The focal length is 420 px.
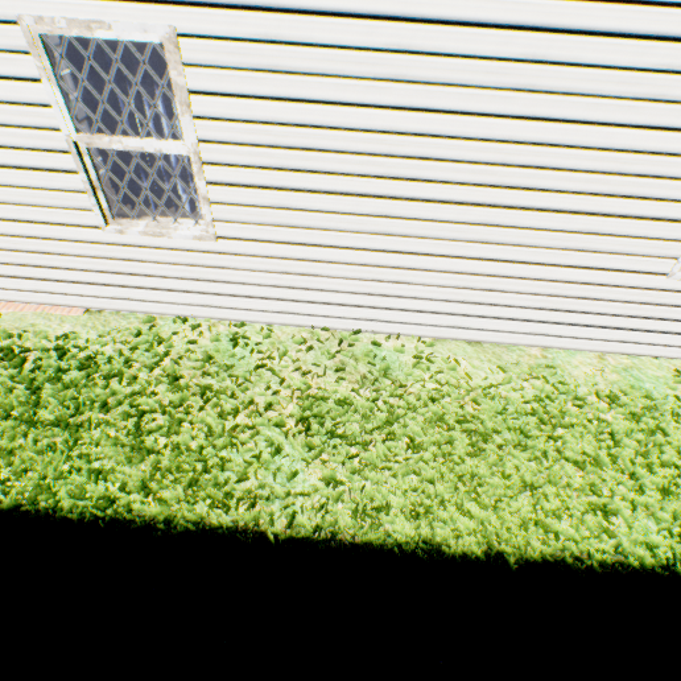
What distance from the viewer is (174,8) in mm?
2606

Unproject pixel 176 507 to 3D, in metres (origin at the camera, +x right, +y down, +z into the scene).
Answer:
(-1.10, 1.12, 2.92)

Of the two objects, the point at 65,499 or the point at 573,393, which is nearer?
the point at 65,499

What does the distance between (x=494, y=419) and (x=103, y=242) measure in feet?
12.7

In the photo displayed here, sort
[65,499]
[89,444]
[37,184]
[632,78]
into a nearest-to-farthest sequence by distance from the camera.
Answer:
[632,78] → [65,499] → [89,444] → [37,184]

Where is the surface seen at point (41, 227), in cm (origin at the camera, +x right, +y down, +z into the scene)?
(-270, -103, 388)

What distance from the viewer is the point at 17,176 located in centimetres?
354

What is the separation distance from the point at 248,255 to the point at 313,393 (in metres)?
1.40

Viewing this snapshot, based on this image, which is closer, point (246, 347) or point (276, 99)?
point (276, 99)

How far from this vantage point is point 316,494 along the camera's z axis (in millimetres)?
3032

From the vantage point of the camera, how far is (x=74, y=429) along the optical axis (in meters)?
3.34

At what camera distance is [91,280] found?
14.0 ft

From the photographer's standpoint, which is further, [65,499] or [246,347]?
[246,347]

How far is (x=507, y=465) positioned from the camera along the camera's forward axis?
10.8ft

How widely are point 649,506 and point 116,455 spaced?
3908 millimetres

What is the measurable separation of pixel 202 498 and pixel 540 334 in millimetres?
3413

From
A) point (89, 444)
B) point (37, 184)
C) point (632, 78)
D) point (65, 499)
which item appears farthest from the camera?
point (37, 184)

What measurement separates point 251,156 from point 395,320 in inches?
79.4

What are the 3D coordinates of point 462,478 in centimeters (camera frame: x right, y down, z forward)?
(94, 105, 323)

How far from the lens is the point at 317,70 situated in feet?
9.06

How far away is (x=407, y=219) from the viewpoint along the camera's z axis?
3464mm

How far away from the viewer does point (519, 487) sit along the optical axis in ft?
10.4

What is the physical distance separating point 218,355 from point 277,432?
3.62ft
